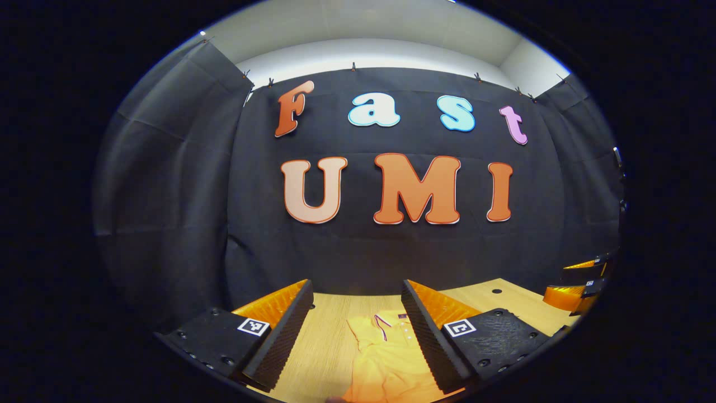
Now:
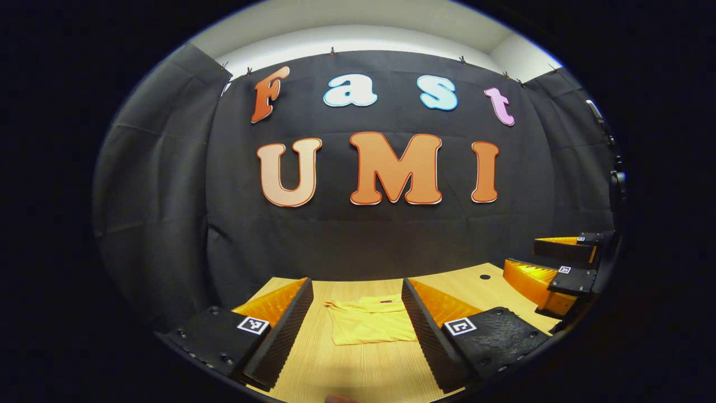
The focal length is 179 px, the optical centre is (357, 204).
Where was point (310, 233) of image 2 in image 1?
[331, 249]
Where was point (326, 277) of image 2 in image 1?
[344, 292]
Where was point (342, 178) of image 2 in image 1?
[365, 198]
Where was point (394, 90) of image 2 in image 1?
[415, 111]
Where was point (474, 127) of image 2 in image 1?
[490, 148]
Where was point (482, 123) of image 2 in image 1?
[497, 144]
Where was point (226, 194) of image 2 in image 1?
[245, 205]
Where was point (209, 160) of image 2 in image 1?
[229, 170]
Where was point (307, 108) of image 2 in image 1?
[332, 125]
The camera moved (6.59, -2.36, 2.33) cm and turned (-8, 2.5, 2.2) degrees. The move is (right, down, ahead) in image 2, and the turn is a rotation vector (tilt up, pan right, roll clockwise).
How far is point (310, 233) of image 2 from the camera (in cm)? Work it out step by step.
Same point in image 1: (331, 249)
Lens distortion: too large to triangulate
Estimated depth ≈ 75.6 cm
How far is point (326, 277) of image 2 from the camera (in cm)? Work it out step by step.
Same point in image 1: (344, 292)
Lens distortion: too large to triangulate
Estimated depth ≈ 77.3 cm
